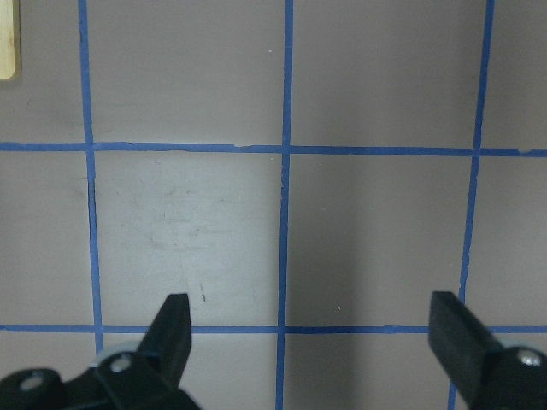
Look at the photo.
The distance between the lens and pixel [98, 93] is 47.4 cm.
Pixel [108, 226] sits 50.1 cm from the camera.
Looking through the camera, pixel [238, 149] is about 49.0 cm away.
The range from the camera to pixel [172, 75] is 47.4 cm.
